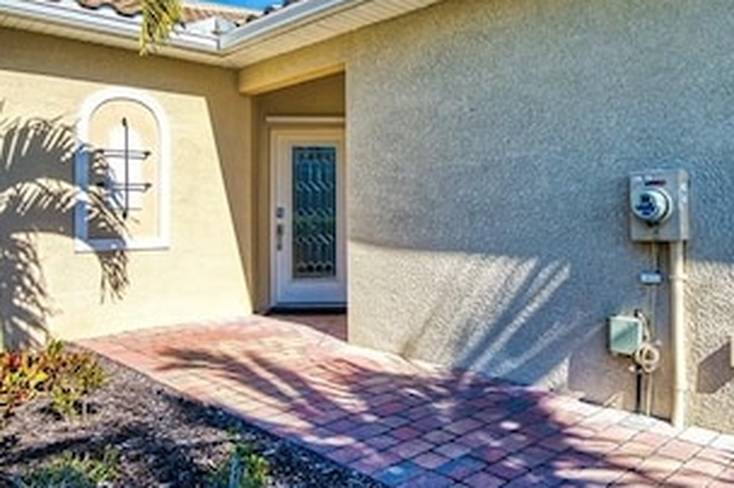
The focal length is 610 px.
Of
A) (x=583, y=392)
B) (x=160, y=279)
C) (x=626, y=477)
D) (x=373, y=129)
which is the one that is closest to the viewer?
(x=626, y=477)

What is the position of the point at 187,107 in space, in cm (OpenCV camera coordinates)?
(-259, -206, 921)

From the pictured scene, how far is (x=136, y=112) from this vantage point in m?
8.80

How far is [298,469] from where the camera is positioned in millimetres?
4494

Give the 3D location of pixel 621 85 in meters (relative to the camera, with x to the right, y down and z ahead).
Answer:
(2.24, -1.39, 5.03)

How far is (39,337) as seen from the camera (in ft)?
27.2

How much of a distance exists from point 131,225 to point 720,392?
24.7ft

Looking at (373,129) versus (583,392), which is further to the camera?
(373,129)

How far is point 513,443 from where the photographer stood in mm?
4780

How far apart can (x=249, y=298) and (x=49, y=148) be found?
11.8ft

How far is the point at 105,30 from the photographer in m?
7.68

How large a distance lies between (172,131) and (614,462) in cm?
733

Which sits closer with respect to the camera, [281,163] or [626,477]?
[626,477]

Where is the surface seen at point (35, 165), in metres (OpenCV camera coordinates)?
(-4.08, -1.03, 8.08)

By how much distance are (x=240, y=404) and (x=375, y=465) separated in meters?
1.82

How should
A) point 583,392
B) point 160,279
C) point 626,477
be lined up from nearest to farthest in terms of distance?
point 626,477, point 583,392, point 160,279

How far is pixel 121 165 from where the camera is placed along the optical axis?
875cm

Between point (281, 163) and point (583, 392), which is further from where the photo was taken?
point (281, 163)

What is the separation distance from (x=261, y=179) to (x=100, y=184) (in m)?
2.49

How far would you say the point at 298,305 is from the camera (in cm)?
1055

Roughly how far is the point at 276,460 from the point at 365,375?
218cm

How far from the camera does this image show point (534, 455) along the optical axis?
455 centimetres

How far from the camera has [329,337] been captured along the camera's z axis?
8.58m
